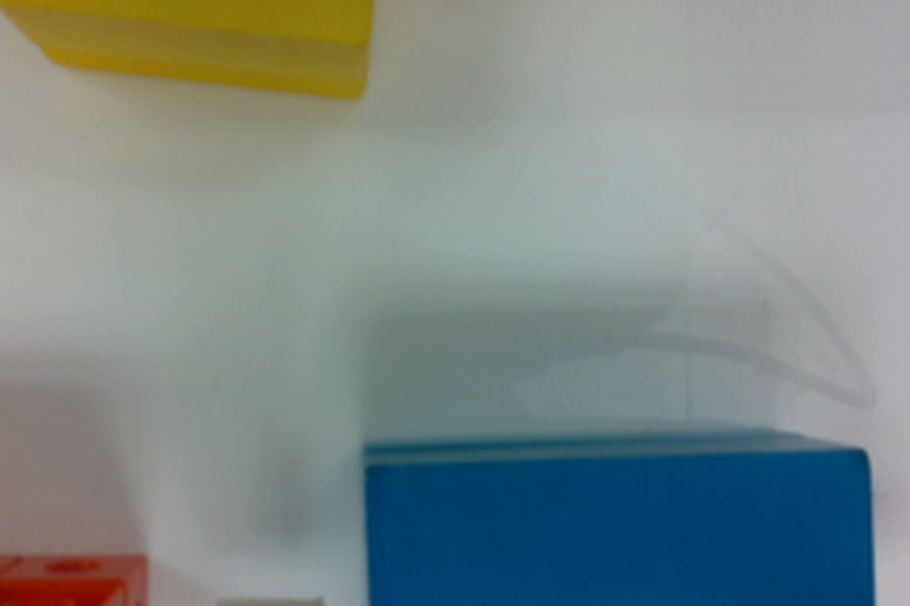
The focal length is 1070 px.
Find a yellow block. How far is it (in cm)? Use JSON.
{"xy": [260, 12], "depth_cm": 13.8}
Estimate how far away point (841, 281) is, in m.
0.169
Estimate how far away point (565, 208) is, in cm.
16.8
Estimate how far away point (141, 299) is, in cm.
16.5
